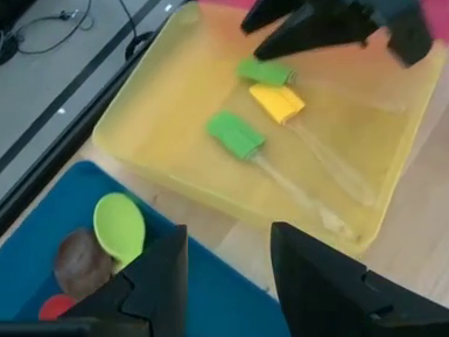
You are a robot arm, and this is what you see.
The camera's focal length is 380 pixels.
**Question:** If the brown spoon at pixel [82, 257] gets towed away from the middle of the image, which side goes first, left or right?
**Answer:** left

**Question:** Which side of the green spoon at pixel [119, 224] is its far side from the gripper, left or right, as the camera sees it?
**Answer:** left

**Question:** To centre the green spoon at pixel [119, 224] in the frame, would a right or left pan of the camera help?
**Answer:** left

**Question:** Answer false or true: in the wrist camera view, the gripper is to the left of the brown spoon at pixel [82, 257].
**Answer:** false

